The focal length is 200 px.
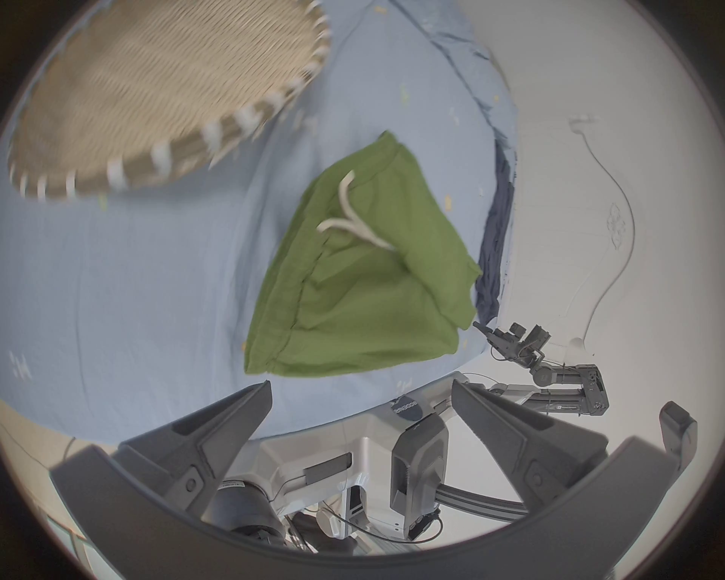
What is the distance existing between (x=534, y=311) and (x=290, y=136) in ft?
3.614

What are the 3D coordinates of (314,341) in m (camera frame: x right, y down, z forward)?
(-0.047, 0.049, 0.186)

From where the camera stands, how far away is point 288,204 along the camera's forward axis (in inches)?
7.08

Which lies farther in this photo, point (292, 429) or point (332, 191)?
point (292, 429)

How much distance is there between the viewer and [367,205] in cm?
19.2

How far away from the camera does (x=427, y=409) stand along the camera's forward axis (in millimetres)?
374

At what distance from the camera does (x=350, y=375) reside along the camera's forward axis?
0.276 meters

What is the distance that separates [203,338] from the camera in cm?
14.8

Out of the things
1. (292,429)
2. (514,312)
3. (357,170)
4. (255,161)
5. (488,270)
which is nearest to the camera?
(255,161)

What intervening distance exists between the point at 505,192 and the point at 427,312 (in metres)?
0.733

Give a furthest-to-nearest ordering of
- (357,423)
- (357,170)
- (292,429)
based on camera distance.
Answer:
1. (357,423)
2. (292,429)
3. (357,170)

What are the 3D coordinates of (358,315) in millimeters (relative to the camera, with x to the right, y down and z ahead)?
(-4, 28, 228)

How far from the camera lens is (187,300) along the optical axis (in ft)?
0.443

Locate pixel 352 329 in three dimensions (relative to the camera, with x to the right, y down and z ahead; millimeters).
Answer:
(-11, 44, 222)

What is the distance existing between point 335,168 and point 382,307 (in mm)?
172

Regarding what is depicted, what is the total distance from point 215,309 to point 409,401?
39.7 centimetres

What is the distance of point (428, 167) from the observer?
312mm

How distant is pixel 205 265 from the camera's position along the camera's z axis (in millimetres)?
141

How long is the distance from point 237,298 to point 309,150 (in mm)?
168

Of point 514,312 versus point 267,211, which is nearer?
point 267,211

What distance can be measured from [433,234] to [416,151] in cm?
16.6

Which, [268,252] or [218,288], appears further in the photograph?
[268,252]

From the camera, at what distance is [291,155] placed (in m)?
0.167
